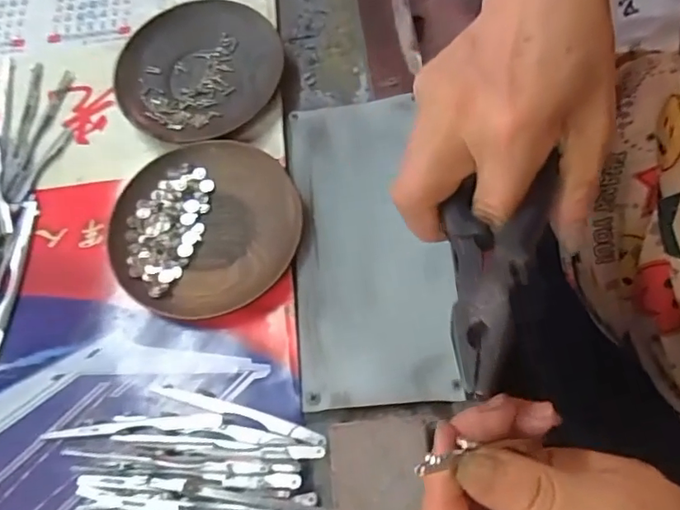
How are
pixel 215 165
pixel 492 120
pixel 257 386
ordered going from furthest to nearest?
pixel 215 165 → pixel 257 386 → pixel 492 120

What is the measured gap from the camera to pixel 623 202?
13.84 inches

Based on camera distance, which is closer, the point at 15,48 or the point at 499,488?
the point at 499,488

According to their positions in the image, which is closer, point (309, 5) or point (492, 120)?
point (492, 120)

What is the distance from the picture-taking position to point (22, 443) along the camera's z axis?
1.011 ft

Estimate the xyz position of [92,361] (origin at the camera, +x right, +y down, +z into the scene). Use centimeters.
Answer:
(-14.4, 6.2, 32.1)

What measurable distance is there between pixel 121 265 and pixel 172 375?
75 mm

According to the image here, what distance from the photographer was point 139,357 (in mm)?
319

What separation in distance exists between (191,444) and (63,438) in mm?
72

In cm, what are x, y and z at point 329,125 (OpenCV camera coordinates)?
(-0.7, -8.7, 35.8)

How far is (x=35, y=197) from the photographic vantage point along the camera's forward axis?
36.5cm

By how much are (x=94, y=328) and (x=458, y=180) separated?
233 mm

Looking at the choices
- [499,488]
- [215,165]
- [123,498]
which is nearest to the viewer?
[499,488]

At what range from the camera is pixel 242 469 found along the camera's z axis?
27.8 cm

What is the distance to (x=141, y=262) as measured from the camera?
0.330m

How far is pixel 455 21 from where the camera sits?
100.6 cm

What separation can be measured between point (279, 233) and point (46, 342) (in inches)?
5.99

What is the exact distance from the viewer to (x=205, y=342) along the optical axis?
320 millimetres

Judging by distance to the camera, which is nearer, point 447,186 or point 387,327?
point 447,186

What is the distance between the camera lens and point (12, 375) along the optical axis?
0.322 metres

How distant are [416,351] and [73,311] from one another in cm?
20.8

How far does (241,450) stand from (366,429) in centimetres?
7.0

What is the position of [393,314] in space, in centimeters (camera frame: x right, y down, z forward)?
(3.1, 3.4, 30.6)
